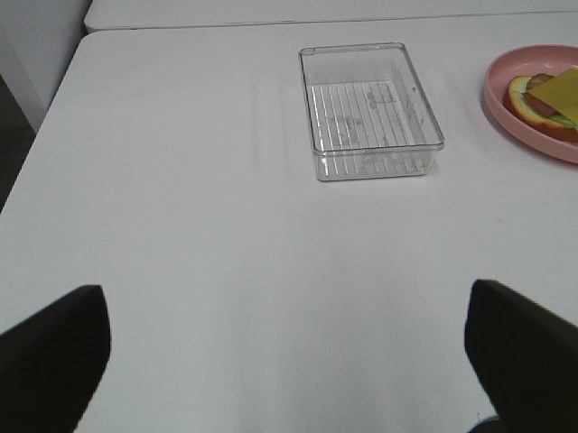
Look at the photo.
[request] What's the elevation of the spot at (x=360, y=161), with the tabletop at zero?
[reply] 2.2cm
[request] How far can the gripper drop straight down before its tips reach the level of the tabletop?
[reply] 24.2cm
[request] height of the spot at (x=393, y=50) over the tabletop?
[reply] 4.4cm
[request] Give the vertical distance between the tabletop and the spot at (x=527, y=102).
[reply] 2.4cm
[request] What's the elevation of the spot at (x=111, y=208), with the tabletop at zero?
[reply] 0.0cm
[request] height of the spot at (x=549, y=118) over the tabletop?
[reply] 2.5cm
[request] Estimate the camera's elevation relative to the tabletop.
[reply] 35.5cm
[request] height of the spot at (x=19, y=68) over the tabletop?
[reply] 5.7cm
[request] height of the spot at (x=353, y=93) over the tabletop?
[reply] 0.0cm
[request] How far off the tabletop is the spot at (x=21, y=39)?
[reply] 8.0cm
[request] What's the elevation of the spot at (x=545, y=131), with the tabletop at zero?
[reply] 1.6cm
